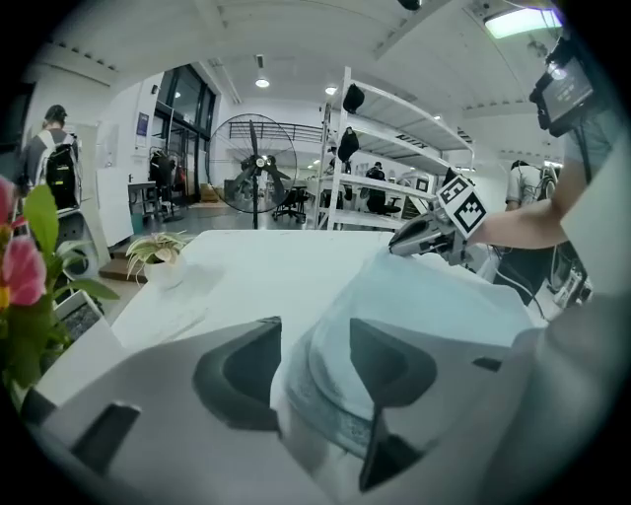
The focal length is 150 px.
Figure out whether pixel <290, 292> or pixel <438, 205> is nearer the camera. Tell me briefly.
Comparing pixel <438, 205> with pixel <290, 292>, the nearer to the camera is pixel <290, 292>.
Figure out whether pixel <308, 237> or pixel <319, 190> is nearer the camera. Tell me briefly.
Comparing pixel <319, 190> with pixel <308, 237>, the nearer to the camera is pixel <308, 237>.
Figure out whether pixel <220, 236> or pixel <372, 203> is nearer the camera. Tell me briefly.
Comparing pixel <372, 203> with pixel <220, 236>, the nearer to the camera is pixel <220, 236>.
